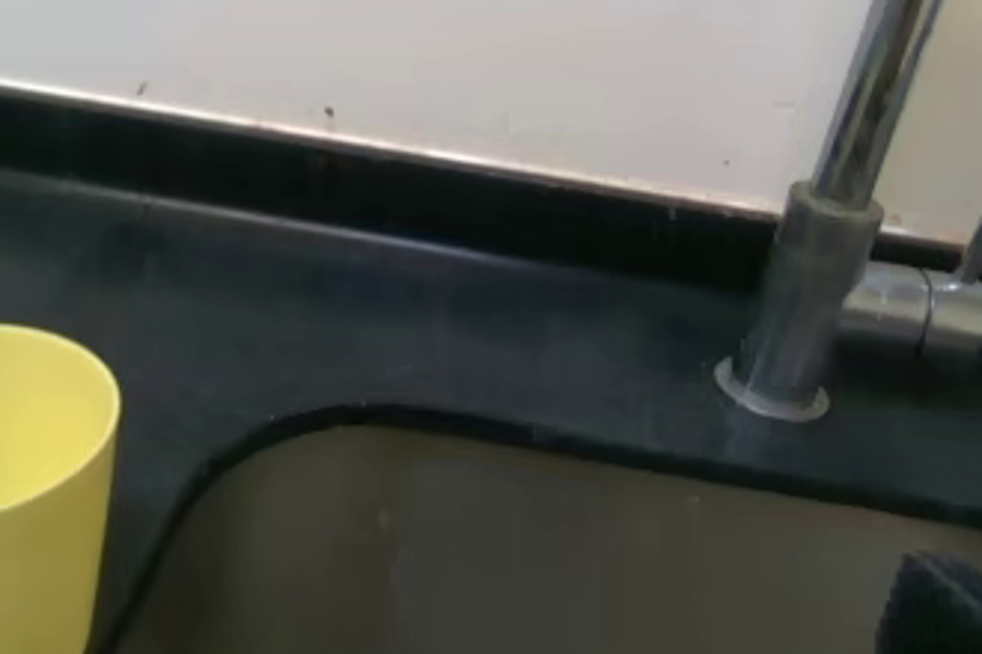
[request] If the robot was trying to centre the faucet, did its aim overshoot to the left?
[reply] yes
[request] If the arm jogs its gripper a bit to the right in the camera image, does that move it away from or toward the faucet?
[reply] toward
